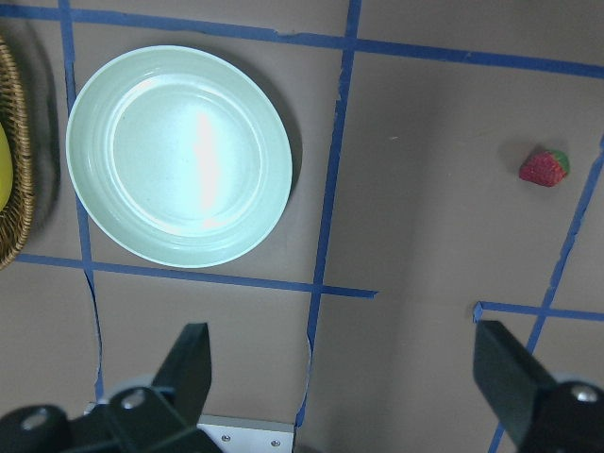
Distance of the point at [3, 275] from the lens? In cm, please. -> around 45.9 centimetres
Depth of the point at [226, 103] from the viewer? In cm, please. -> around 37.6 centimetres
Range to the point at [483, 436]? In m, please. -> around 0.528 metres
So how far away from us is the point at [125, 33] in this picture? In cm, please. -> around 36.6 centimetres
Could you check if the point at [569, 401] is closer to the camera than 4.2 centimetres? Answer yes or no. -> no
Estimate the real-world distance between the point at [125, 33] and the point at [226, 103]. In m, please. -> around 0.099 metres
